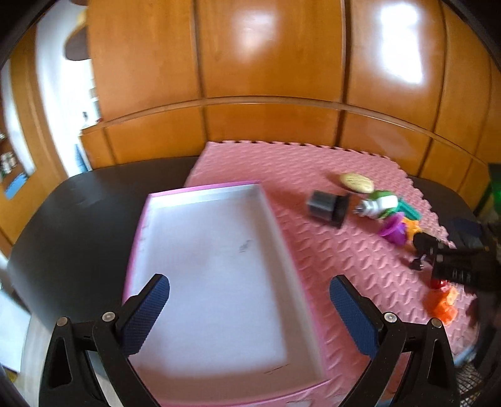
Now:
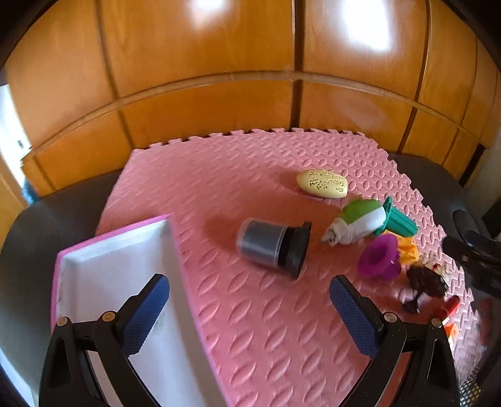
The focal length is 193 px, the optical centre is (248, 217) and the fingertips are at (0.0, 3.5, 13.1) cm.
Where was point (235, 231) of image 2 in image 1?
[299, 200]
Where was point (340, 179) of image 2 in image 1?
[368, 181]
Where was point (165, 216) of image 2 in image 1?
[254, 182]
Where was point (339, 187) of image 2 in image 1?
[367, 185]
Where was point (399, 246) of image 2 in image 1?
[407, 224]
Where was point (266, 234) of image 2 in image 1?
[324, 198]
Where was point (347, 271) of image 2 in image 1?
[371, 235]
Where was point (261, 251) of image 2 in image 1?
[321, 207]
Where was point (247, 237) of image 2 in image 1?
[312, 199]
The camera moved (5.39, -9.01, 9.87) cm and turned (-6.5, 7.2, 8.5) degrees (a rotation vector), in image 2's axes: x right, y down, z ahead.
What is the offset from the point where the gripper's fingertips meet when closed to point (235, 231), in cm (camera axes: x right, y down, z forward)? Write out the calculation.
Match in image 1: (299, 200)
Lens distortion: small
Corrected for the turn = (299, 200) rotated by (6.5, -7.2, -8.5) degrees = (270, 173)
Shift in y = 173 − 231 = -58 px
Pixels from centre = 173 − 217 = -44 px
Depth = (focal length × move down − pixels from centre × move ahead) ÷ shift = (193 × (-9.01) − (-44) × 9.87) ÷ (-58) = (-1738.93 − (-434.28)) ÷ (-58) = -1304.65 ÷ (-58) = 22.5 cm
Right of the camera = (x − centre x) × depth ÷ focal length = (235 − 248) × 22.5 ÷ 193 = -1.5 cm
Down from the camera = (y − centre y) × depth ÷ focal length = (231 − 217) × 22.5 ÷ 193 = 1.6 cm
From the fingertips = (right, down, depth) − fingertips = (-1.5, 1.6, 22.5) − (0.0, 3.5, 13.1) = (-1.5, -1.9, 9.4) cm
Would the fingertips close on that exact spot? no
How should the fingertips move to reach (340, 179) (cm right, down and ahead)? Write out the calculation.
Match in image 1: (368, 181)
Lens distortion: too large to triangulate
Estimated depth ≈ 24.6 cm
Right of the camera ≈ 12.9 cm
Down from the camera ≈ -5.4 cm
From the fingertips = (right, down, depth) − fingertips = (12.9, -5.4, 24.6) − (0.0, 3.5, 13.1) = (12.9, -8.9, 11.5) cm
Would the fingertips close on that exact spot? no
